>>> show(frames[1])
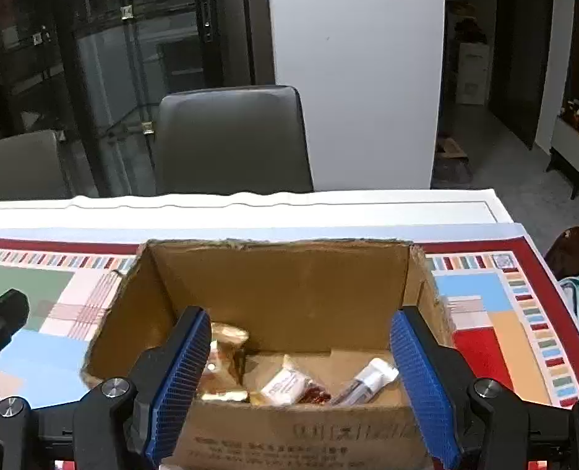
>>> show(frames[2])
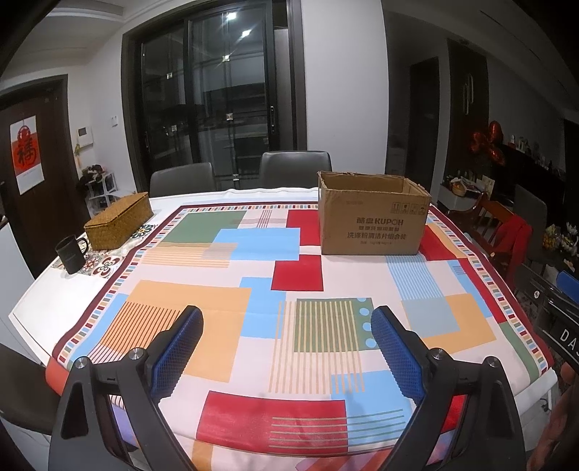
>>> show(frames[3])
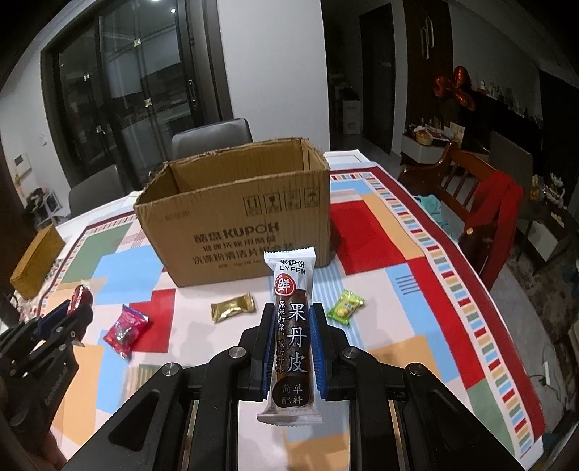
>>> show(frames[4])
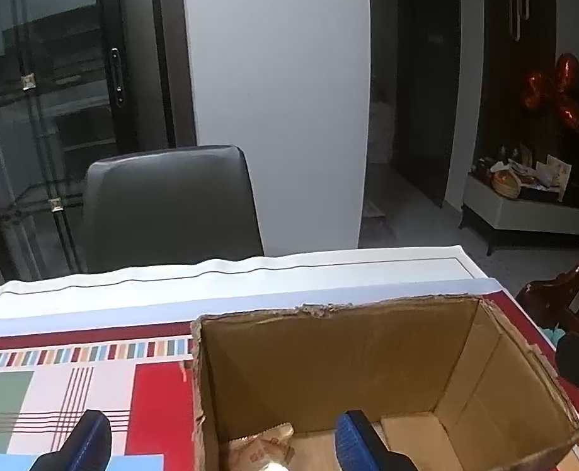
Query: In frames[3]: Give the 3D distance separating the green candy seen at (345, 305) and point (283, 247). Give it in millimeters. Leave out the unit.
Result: 106
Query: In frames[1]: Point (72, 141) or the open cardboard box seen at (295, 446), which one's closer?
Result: open cardboard box seen at (295, 446)
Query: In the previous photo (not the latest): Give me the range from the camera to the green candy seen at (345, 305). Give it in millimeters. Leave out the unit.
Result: 260
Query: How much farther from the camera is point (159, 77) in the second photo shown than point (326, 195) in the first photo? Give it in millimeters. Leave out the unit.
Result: 630
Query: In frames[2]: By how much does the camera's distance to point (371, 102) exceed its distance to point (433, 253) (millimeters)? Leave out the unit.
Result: 774
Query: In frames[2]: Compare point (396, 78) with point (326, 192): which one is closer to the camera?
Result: point (326, 192)
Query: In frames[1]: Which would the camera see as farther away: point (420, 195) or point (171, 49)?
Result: point (171, 49)
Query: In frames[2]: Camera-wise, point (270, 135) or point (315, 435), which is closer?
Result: point (315, 435)
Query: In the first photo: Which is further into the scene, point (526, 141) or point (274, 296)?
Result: point (526, 141)
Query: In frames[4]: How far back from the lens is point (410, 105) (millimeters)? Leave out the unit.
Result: 3149
